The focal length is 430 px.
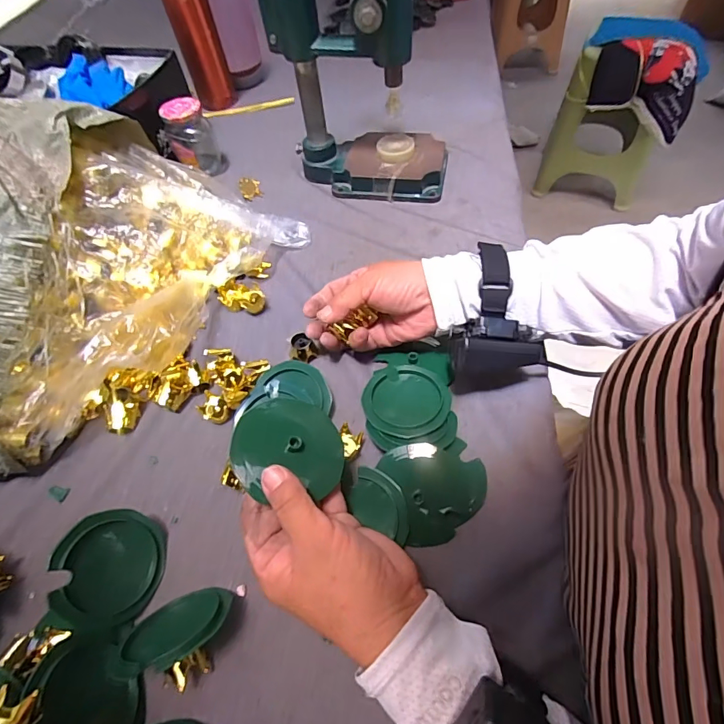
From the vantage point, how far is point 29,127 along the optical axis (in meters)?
0.462

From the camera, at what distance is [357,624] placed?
226 mm

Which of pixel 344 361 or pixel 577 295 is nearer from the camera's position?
pixel 577 295

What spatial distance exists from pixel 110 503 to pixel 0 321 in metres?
0.189

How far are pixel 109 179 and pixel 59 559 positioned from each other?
40.6 cm

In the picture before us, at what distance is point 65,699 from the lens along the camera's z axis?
10.60 inches

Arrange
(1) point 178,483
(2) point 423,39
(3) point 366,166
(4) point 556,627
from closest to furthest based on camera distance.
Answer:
(4) point 556,627 → (1) point 178,483 → (3) point 366,166 → (2) point 423,39

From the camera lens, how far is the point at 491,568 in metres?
0.313

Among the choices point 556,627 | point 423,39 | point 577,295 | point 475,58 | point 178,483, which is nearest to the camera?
point 556,627

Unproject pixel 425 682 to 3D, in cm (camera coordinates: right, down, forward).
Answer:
(3.2, 16.1, 21.5)

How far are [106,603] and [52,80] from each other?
0.715 m

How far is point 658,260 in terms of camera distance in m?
0.327

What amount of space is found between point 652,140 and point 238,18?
1.353 metres

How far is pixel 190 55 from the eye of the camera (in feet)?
2.366

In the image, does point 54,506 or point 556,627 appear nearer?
point 556,627

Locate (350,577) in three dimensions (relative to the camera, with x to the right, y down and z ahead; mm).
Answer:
(-6, 116, 229)

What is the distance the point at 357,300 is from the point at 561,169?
67.22 inches

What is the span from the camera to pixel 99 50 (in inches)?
26.08

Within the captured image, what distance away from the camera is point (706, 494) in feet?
0.633

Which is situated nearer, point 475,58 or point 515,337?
point 515,337

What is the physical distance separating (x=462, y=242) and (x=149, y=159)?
40.5 centimetres

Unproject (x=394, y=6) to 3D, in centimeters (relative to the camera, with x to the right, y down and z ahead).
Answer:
(3.4, -37.3, 44.8)

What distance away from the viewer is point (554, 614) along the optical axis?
0.292 meters
